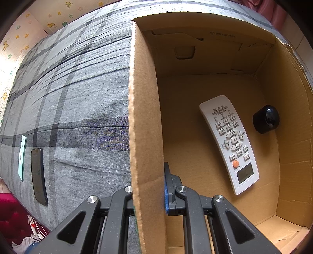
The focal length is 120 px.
- Let me know how far beyond the spot at pixel (216, 149) the bedspread at (68, 88) sits along the viewing direction. Use millimetres. Roughly is fine. Digits only.
= 84
- Let me know how far beyond the spot at pixel (92, 188) the spot at pixel (82, 80) sits along the viewing direction. Use millimetres. Roughly is fine. Digits only.
= 66
- Let me know how far beyond the box wall at (144, 117) the white remote at (230, 143) sits along the viewing direction. Use millimetres. Roughly is fine. Digits only.
= 59
- Let me know how far beyond the spot at pixel (87, 107) the spot at pixel (111, 47) sits along the viewing direction. Use millimetres. Roughly is fine. Digits only.
= 42
- Let me know the depth of the spot at pixel (241, 67). Use millimetres. Roughly is fine. Digits only.
= 152
- how far away is the spot at pixel (218, 91) from the camera in this shot
Use millimetres. Roughly is fine. Digits only.
= 168
